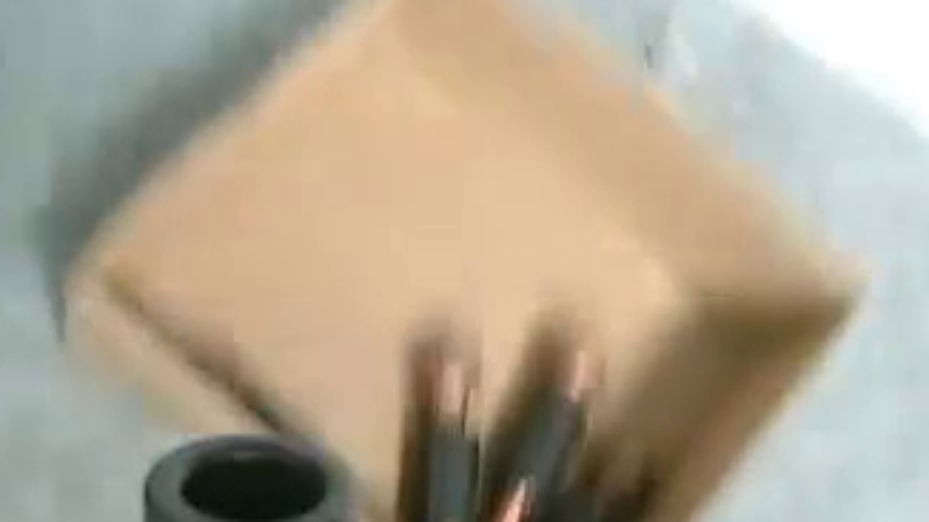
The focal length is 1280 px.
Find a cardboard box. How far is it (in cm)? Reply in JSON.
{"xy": [454, 161], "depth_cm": 38.7}
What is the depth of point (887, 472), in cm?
38.7
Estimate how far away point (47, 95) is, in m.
0.369
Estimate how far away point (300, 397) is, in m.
0.354
